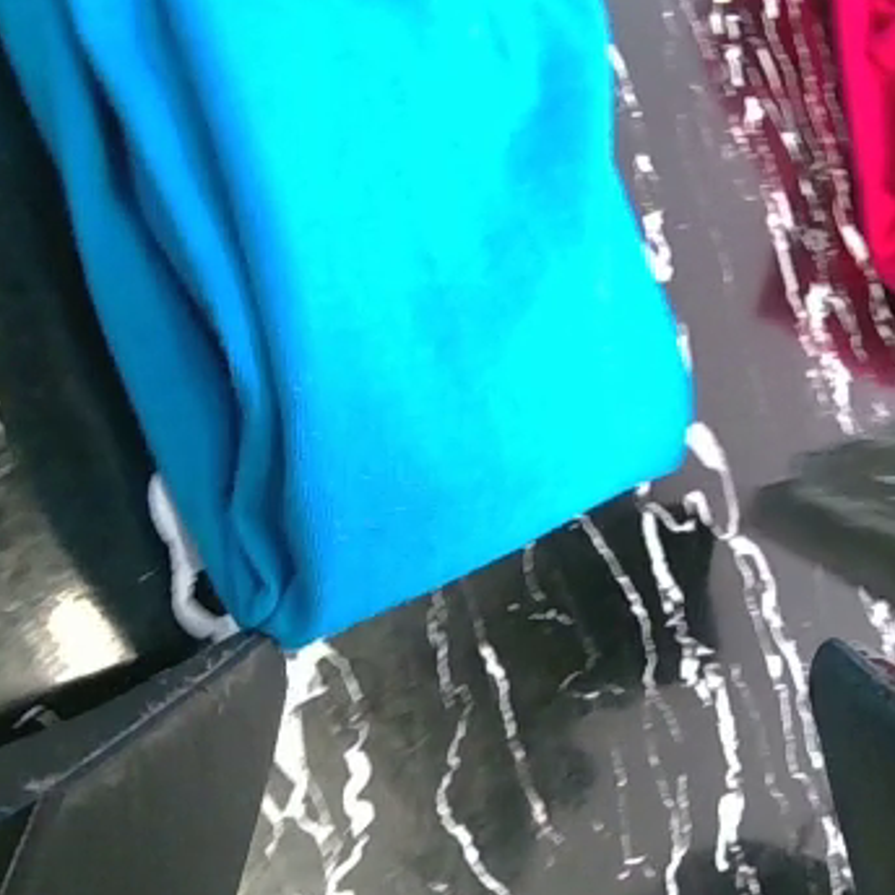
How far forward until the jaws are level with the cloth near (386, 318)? 40 mm
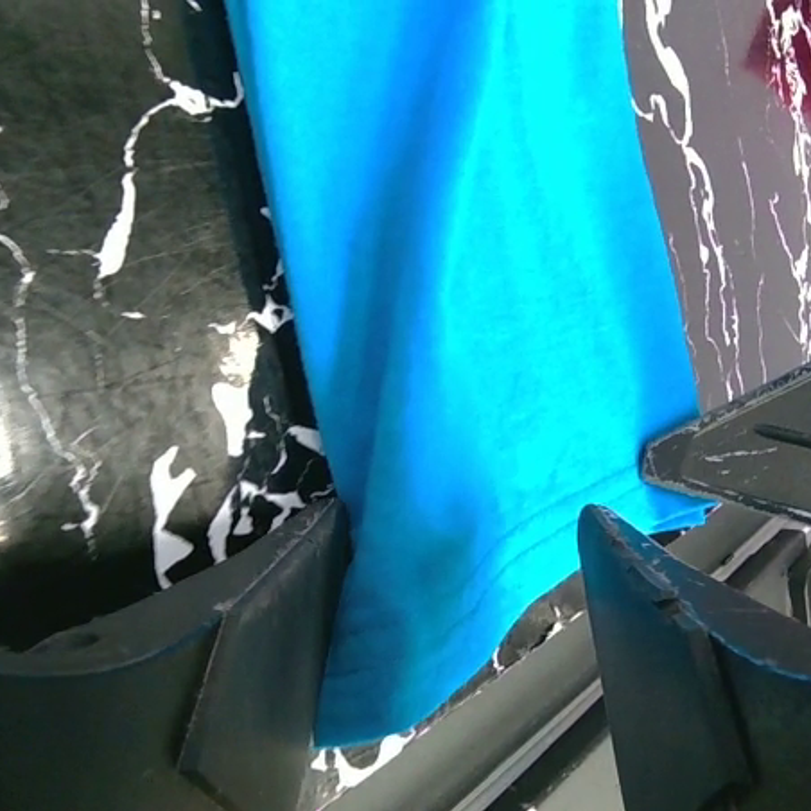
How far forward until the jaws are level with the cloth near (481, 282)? 60 mm
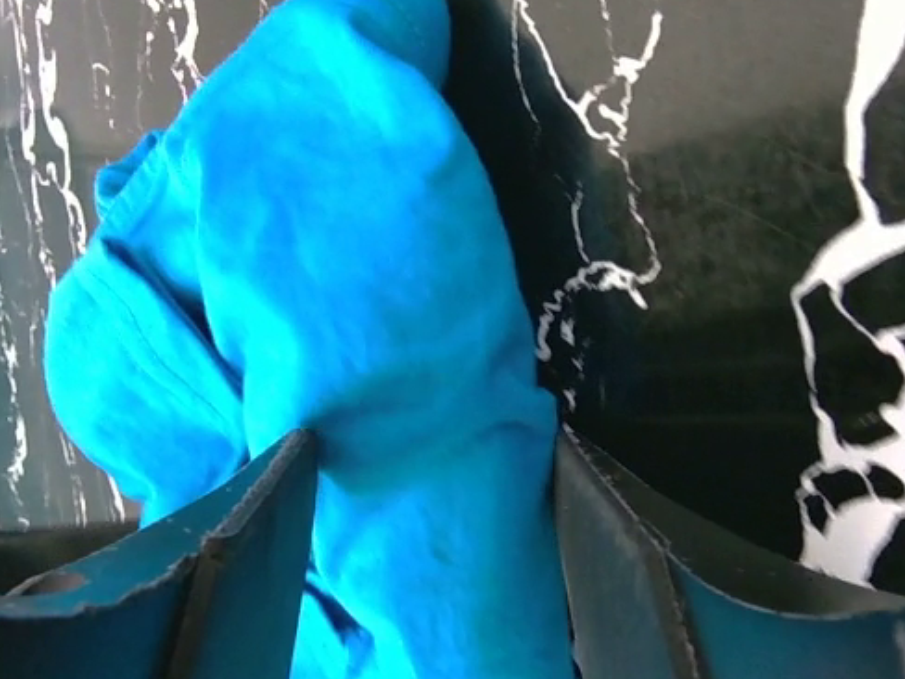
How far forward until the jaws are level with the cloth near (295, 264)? 23 mm
